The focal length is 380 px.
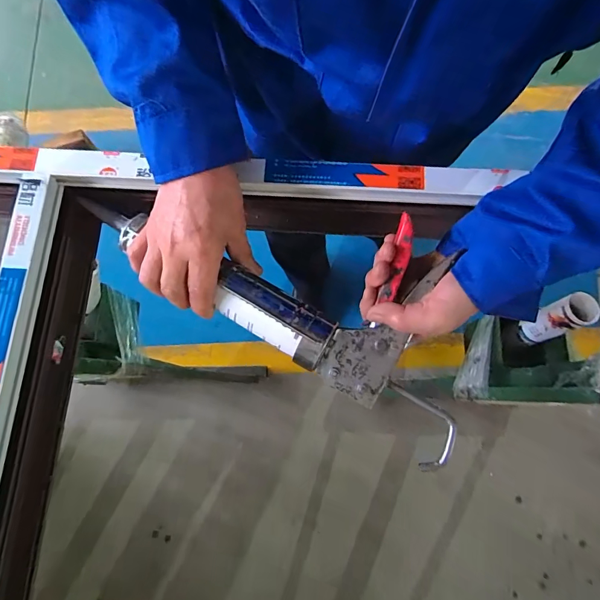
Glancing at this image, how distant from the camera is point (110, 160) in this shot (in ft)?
1.23

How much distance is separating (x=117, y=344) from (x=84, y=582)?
965 millimetres

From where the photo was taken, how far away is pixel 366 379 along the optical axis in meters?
0.35

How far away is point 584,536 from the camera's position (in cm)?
105.4

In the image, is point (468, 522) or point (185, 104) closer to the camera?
point (185, 104)

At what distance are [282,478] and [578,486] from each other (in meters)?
0.90

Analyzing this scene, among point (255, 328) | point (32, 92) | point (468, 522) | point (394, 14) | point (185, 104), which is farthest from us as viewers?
point (32, 92)

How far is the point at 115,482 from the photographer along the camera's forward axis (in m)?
1.13

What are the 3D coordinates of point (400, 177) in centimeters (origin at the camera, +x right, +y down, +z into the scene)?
(9.8, -12.0, 37.1)

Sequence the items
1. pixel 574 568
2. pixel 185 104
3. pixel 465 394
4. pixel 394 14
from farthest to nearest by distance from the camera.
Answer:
pixel 574 568 > pixel 465 394 > pixel 185 104 > pixel 394 14

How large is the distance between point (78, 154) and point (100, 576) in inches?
50.56

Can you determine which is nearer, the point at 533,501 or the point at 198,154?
the point at 198,154

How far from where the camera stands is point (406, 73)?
0.20m

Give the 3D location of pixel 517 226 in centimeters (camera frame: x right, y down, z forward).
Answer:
(17.6, -5.9, 30.7)

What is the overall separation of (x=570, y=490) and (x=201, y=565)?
1.11 m

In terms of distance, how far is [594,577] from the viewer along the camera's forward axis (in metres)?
1.02

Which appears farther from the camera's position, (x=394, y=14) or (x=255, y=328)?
(x=255, y=328)

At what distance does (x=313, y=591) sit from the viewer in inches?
42.76

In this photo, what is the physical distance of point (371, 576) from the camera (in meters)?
1.08

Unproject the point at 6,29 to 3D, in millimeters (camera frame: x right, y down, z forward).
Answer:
(-1278, -1178, 1648)

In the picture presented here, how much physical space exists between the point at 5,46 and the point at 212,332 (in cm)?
159.1

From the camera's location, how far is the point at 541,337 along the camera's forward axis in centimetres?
62.4

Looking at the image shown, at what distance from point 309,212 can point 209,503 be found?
3.210 ft
